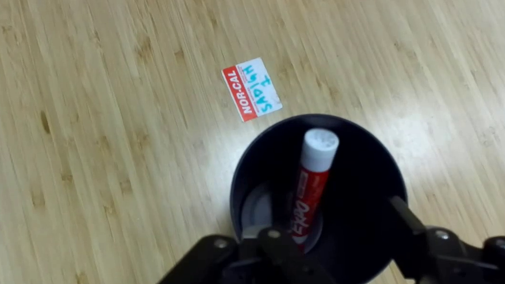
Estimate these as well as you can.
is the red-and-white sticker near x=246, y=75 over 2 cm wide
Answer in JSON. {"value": true}
